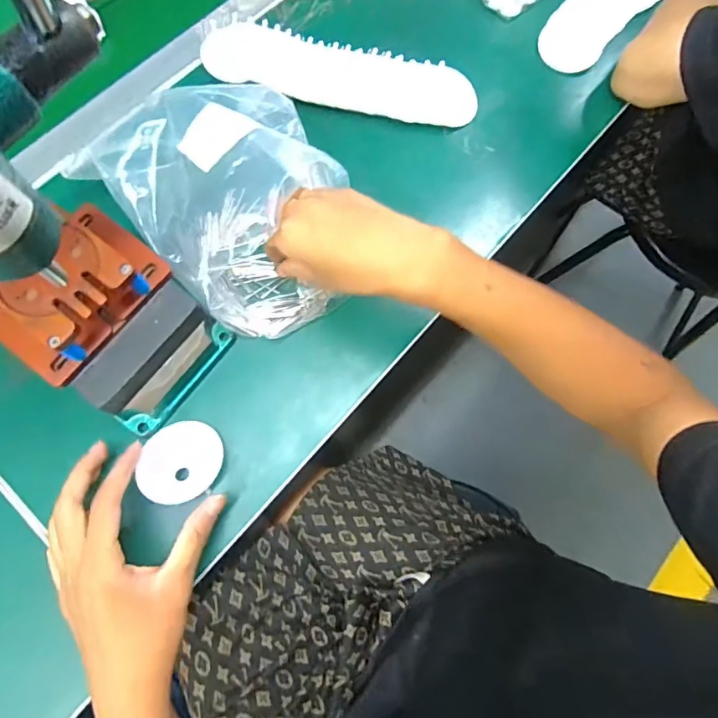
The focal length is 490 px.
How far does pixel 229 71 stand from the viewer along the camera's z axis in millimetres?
457

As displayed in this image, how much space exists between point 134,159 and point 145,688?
367mm

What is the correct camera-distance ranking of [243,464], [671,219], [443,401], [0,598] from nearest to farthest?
[243,464] < [0,598] < [671,219] < [443,401]

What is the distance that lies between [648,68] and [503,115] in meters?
0.133

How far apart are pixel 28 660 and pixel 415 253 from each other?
19.11 inches

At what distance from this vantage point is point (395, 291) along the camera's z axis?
32.7 centimetres

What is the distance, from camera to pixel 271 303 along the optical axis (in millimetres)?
411

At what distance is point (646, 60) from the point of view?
0.449 meters

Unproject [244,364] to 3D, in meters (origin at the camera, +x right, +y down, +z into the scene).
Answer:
(-0.095, 0.003, 0.403)

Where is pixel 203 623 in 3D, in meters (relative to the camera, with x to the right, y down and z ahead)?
(-0.141, 0.238, 0.455)

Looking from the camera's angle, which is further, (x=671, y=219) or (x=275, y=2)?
(x=671, y=219)

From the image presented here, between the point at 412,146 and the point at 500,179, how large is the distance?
0.303 feet

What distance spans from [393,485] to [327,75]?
17.34 inches

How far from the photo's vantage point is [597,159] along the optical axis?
2.450 ft

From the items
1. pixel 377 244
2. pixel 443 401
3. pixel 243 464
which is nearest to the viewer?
pixel 377 244

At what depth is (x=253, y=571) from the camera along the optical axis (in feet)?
1.554

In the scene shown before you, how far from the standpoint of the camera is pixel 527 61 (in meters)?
0.497

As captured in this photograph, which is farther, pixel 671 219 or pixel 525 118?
pixel 671 219

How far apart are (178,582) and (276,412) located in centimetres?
13.7

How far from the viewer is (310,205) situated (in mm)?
334

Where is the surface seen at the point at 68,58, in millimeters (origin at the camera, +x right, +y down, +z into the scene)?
(-129, -133, 203)

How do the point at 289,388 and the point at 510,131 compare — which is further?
the point at 510,131

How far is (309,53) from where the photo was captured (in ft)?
1.453
